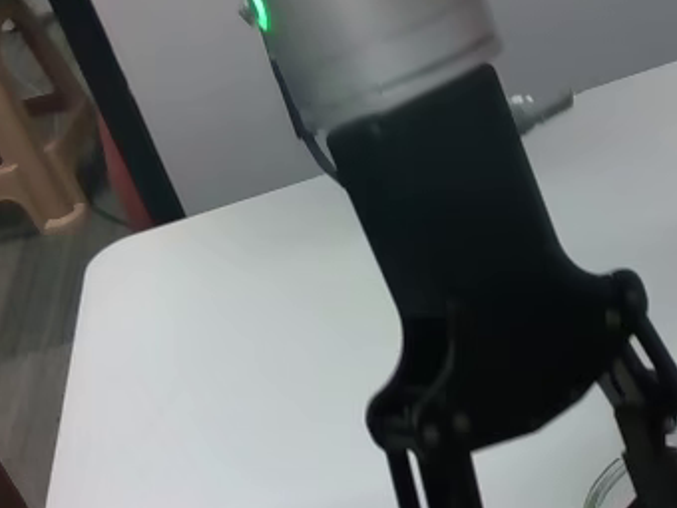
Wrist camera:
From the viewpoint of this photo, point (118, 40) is 843mm away.
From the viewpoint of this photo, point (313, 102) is 301mm away.
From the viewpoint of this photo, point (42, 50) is 2769mm away.
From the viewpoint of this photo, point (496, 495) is 470mm away.
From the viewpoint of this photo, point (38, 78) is 2932mm away.
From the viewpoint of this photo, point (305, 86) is 301mm away.
